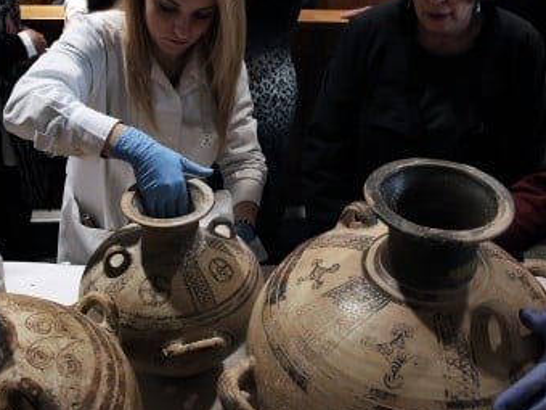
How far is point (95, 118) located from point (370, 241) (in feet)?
2.42

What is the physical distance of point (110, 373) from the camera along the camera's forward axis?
3.17 feet

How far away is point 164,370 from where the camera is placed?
49.1 inches

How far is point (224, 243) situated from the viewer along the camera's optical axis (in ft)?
4.33

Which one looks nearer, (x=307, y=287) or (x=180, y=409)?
(x=307, y=287)

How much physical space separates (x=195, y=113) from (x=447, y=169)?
850mm

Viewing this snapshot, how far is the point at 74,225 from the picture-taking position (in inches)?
67.2

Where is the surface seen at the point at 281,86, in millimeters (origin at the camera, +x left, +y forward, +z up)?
(-30, 2213, 405)

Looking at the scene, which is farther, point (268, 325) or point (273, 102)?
point (273, 102)

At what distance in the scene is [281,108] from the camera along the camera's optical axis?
2235 millimetres

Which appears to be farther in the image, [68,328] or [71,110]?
[71,110]

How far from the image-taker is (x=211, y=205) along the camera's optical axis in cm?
128

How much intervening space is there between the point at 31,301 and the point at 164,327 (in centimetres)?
27

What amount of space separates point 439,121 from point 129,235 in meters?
0.83

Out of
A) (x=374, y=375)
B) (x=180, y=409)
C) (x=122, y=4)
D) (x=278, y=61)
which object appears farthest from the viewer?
(x=278, y=61)

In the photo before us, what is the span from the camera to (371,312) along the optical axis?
3.16 feet

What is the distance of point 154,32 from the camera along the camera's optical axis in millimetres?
1565

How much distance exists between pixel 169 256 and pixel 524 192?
0.91 metres

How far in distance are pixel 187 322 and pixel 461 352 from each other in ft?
1.69

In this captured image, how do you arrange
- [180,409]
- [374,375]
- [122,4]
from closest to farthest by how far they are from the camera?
1. [374,375]
2. [180,409]
3. [122,4]

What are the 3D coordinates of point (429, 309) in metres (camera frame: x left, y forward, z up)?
(-0.23, 0.95, -0.15)

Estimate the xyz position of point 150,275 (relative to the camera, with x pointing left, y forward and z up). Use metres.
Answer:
(0.23, 1.23, -0.13)

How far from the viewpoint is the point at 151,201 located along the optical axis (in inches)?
51.2
